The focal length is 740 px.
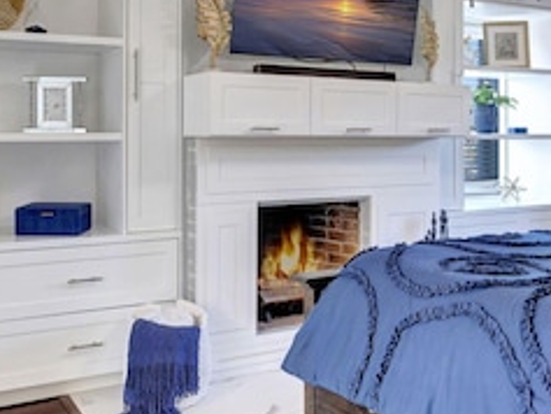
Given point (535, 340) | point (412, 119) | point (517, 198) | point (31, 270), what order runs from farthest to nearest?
point (517, 198) → point (412, 119) → point (31, 270) → point (535, 340)

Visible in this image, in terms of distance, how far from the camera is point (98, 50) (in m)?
3.74

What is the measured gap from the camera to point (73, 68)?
3.83 meters

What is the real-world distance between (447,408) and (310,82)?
2115mm

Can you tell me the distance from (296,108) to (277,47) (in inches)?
15.5

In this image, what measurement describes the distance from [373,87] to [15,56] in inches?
73.4

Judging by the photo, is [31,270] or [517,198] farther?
[517,198]

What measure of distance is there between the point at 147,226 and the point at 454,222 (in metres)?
2.04

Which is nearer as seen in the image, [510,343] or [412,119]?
[510,343]

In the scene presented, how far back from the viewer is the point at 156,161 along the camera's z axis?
3.67 metres

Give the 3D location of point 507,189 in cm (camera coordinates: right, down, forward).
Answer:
(166, -14, 531)

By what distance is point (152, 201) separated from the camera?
367 cm

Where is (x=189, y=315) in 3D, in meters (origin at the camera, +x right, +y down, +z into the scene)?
(-0.40, 0.49, 3.55)

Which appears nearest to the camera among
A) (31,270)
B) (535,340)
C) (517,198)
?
(535,340)

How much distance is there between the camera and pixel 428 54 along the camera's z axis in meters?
4.35

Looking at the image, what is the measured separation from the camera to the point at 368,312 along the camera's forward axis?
2349 millimetres

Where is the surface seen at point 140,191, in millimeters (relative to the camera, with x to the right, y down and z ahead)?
(-661, -85, 3634)

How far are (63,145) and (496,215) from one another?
2.77 meters

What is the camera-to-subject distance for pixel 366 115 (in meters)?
3.91

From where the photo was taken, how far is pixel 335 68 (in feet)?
13.6

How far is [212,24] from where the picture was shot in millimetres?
3613

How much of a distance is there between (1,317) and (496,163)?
354 cm

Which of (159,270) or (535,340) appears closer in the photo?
(535,340)
